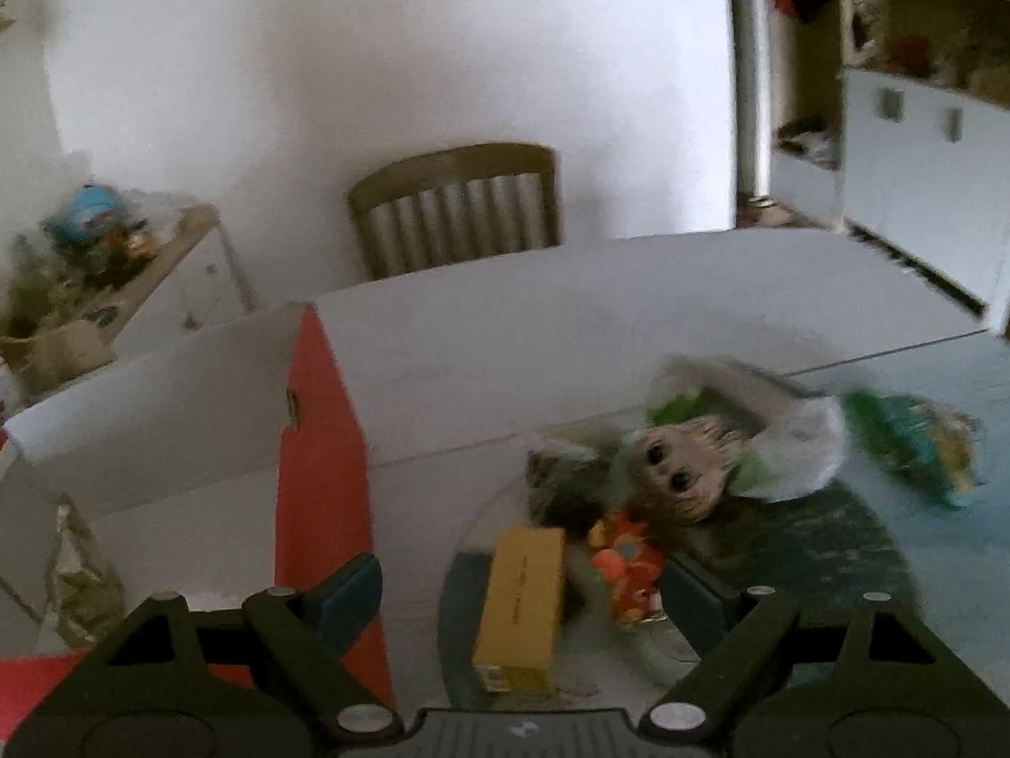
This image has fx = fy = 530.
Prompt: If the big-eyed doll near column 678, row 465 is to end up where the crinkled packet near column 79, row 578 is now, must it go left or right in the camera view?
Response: Left.

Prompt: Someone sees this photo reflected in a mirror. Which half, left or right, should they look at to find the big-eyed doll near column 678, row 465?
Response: Left.

